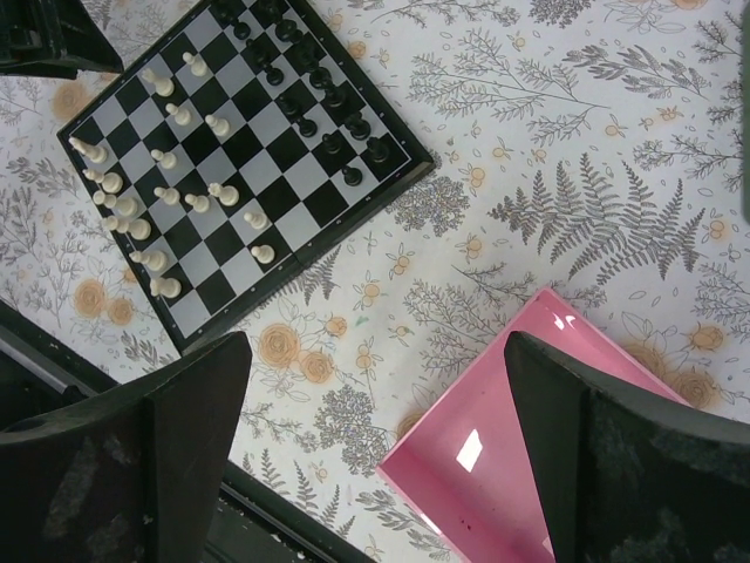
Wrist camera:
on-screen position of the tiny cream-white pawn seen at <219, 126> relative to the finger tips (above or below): above
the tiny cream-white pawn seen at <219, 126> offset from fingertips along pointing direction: 30 cm
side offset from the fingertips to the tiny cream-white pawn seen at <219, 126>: 14 cm left
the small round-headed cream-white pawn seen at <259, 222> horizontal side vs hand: left
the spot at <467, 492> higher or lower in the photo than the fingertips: lower
